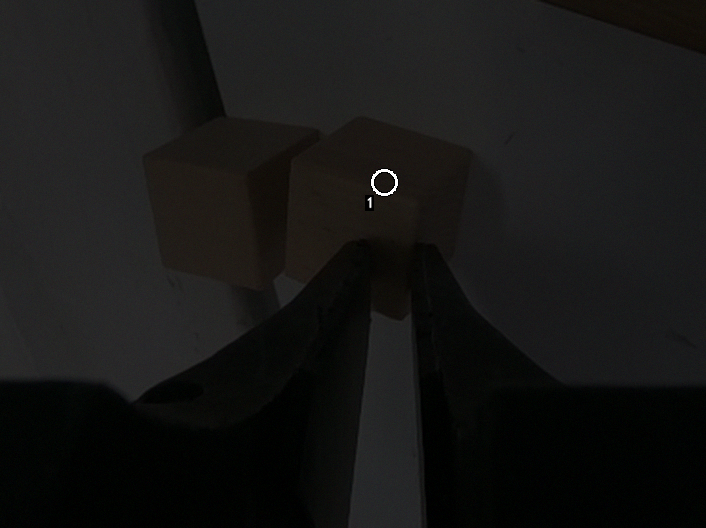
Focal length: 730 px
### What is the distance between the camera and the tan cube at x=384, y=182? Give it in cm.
Roughly 14.7 centimetres from the viewpoint.

